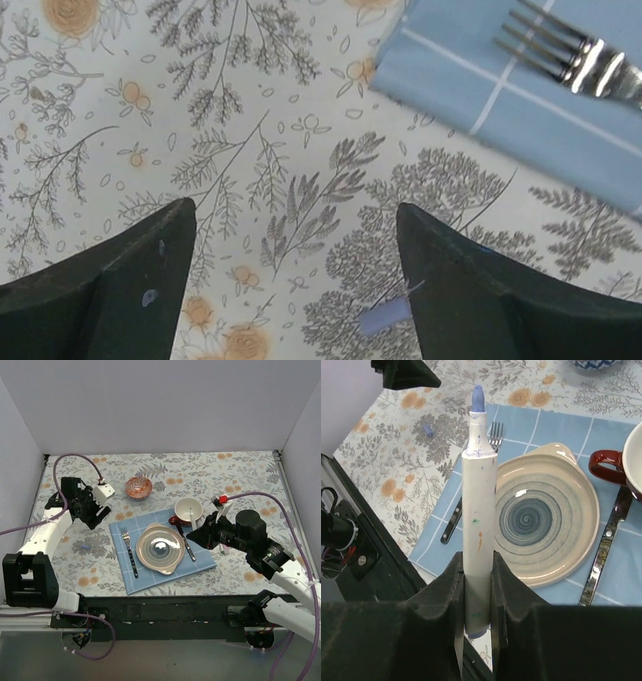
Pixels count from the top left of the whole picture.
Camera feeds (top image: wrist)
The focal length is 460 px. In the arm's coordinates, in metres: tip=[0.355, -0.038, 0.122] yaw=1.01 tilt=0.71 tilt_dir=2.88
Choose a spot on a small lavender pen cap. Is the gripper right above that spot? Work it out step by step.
Small lavender pen cap: pixel (384, 317)
Spot straight below the gripper: (345, 150)
Gap right in the picture ≈ 0.025 m
Gap up in the picture ≈ -0.098 m
Picture right, in the arm's axes = (cos(yaw), sin(yaw)) = (cos(1.01), sin(1.01)) = (0.532, 0.847)
Picture up, in the arm's axes = (-sin(yaw), cos(yaw)) = (-0.847, 0.532)
Move = gap right × picture right + gap up × picture up = 0.025 × (0.532, 0.847) + (-0.098) × (-0.847, 0.532) = (0.096, -0.031) m
New position = tip + move = (0.355, -0.038) + (0.096, -0.031) = (0.451, -0.069) m
Distance to move = √(0.096² + (-0.031)²) = 0.101 m
Lined up (within 0.02 m)? 0.101 ≥ 0.02, so no
